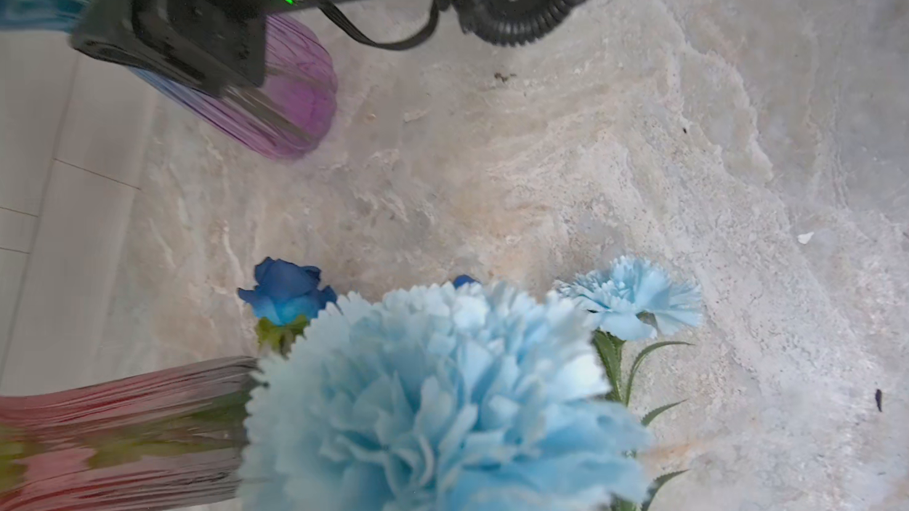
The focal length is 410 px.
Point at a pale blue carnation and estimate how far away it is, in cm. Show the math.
Pixel: (625, 290)
Endpoints: (622, 257), (637, 339)
Size in the image = √((637 - 622)² + (339 - 257)²) = 83 px
Physical size ≈ 4.2 cm
Distance = focal length × physical size / size in the image = 410 × 4.2 / 83 = 20.7 cm
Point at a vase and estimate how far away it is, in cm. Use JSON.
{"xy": [128, 447], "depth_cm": 24.4}
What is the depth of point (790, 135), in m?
0.233
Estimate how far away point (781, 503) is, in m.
0.215
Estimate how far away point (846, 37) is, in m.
0.228
